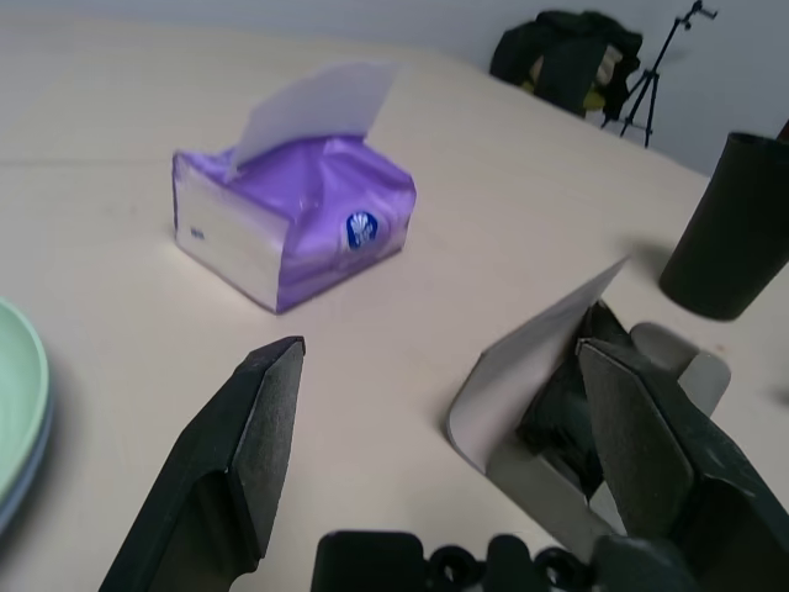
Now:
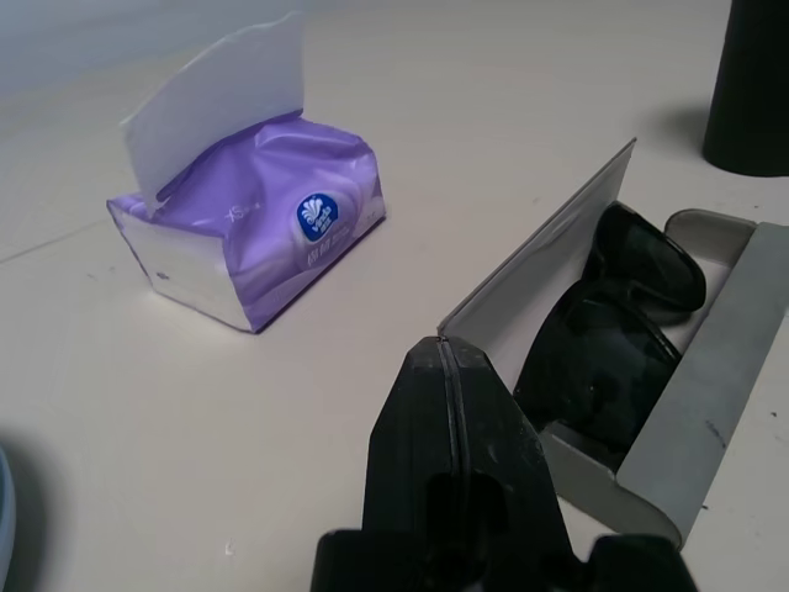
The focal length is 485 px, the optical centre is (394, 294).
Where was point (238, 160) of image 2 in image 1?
[308, 159]
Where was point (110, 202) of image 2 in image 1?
[179, 155]
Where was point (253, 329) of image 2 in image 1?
[275, 309]
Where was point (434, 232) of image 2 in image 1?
[442, 276]
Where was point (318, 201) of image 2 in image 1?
[365, 218]
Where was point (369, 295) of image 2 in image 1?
[381, 311]
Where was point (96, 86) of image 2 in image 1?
[116, 24]
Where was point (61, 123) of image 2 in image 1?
[74, 47]
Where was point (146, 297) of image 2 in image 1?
[165, 248]
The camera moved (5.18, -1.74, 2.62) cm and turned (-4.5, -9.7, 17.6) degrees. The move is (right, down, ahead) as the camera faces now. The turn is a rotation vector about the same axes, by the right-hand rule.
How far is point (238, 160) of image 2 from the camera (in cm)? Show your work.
Match in image 1: (308, 159)
Lens distortion: small
With the camera's turn undone = (308, 159) rotated by (4.5, 9.7, -17.6) degrees = (346, 141)
Disparity in x = 346 - 238 = 108 px
Pixels from centre = 346 - 394 = -48 px
Depth = (focal length * move right - pixels from centre * move ahead) / disparity = (485 * 5.18 - (-48) * 2.62) / 108 = (2512.3 - (-125.76)) / 108 = 2638.06 / 108 = 24.4 cm
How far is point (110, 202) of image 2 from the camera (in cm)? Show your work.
Match in image 1: (179, 155)
Lens distortion: small
With the camera's turn undone = (179, 155) rotated by (4.5, 9.7, -17.6) degrees = (232, 181)
Disparity in x = 232 - 110 = 122 px
Pixels from centre = 232 - 394 = -162 px
Depth = (focal length * move right - pixels from centre * move ahead) / disparity = (485 * 5.18 - (-162) * 2.62) / 122 = (2512.3 - (-424.44)) / 122 = 2936.74 / 122 = 24.1 cm
